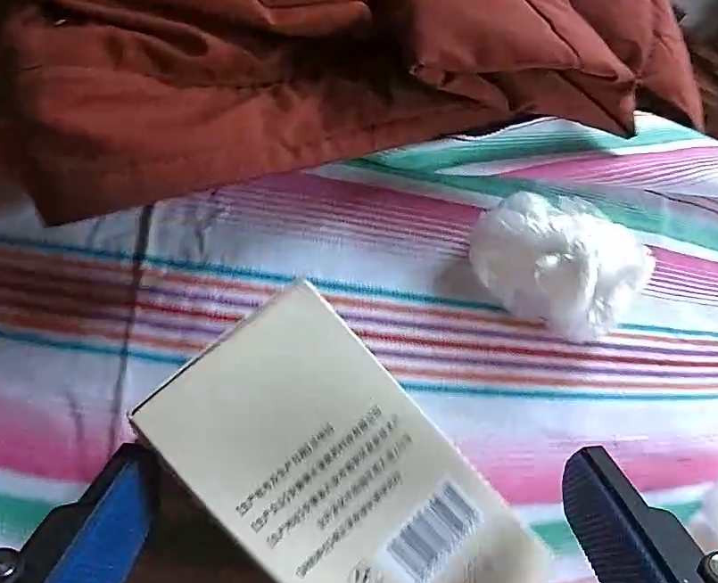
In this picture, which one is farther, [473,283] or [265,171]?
[473,283]

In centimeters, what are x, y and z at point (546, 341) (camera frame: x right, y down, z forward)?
(6.9, 1.9, 19.5)

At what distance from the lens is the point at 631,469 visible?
0.19 m

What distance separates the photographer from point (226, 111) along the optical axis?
156 millimetres

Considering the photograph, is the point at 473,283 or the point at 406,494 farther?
the point at 473,283

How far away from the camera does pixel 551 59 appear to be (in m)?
0.18

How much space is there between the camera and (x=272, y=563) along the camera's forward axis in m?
0.10

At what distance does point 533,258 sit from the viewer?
0.571ft

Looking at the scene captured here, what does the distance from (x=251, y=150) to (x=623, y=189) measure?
17.4cm

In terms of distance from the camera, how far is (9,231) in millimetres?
150

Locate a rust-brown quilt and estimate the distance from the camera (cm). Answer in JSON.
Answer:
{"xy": [275, 3], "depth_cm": 15.6}

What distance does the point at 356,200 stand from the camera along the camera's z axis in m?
0.19

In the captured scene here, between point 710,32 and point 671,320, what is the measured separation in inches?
49.03

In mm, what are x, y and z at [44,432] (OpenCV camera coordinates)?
(-91, 41, 136)

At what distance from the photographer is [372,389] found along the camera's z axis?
0.387 ft

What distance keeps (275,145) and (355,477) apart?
100 millimetres

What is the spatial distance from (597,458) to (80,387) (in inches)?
5.37

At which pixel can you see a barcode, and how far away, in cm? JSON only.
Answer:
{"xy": [433, 536], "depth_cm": 11.1}

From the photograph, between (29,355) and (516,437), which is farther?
(516,437)
